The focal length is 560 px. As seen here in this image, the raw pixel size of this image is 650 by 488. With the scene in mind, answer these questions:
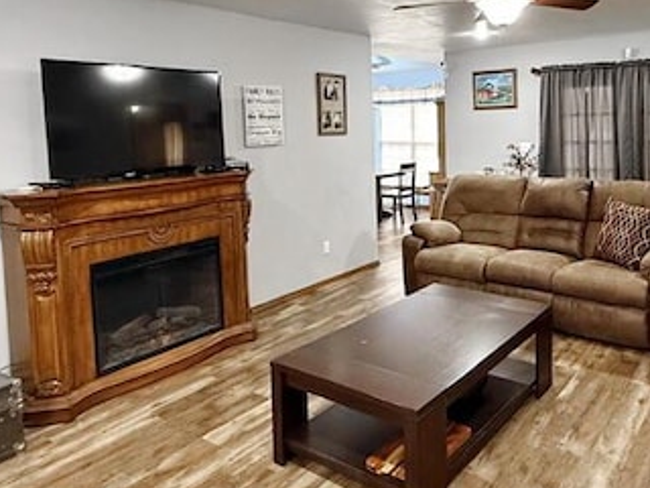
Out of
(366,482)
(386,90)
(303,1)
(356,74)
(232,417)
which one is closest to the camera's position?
(366,482)

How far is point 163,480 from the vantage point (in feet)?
9.10

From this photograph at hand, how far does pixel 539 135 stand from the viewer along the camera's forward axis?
6.04m

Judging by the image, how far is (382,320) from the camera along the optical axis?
310 cm

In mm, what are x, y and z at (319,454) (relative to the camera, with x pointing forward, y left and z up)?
(2630, -13, -878)

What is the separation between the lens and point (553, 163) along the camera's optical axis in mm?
5854

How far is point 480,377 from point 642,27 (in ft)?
14.0

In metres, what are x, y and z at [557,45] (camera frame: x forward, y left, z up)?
(5.70, -2.63, 2.23)

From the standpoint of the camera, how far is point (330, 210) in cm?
540

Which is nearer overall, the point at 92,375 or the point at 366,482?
the point at 366,482

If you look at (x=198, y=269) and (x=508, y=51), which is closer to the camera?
(x=198, y=269)

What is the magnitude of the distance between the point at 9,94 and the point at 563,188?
12.3 feet

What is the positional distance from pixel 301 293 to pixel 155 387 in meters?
1.74

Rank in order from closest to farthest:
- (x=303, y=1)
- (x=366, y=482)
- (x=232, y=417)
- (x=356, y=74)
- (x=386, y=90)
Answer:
(x=366, y=482) < (x=232, y=417) < (x=303, y=1) < (x=356, y=74) < (x=386, y=90)

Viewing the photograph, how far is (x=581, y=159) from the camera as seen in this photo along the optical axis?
566 centimetres

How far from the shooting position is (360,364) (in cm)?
258

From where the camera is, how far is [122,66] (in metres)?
3.51

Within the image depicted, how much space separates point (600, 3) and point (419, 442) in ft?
11.2

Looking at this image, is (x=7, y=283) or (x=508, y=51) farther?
(x=508, y=51)

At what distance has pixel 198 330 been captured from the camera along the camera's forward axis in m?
4.10

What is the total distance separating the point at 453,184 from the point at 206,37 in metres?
2.40

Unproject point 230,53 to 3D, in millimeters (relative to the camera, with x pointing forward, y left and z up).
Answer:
(4396, 711, 1504)

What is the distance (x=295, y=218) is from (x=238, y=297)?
3.71ft
